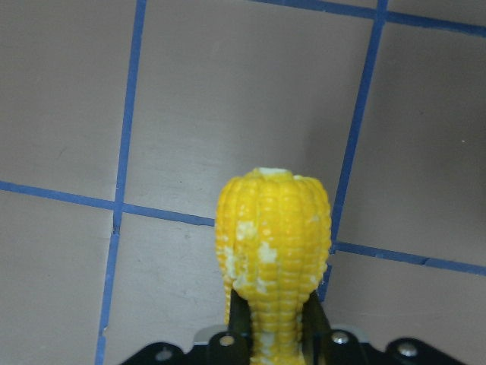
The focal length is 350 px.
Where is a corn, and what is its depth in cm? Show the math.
Position in the image: (272, 213)
Edges: (219, 266), (326, 266)
Size in the image = 326 - 219 = 107 px
Actual size ~ 4.5 cm
Distance = focal length * actual size / size in the image = 350 * 4.5 / 107 = 14.7 cm
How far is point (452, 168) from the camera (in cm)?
34.9
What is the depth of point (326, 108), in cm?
34.9
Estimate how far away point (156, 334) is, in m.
0.40
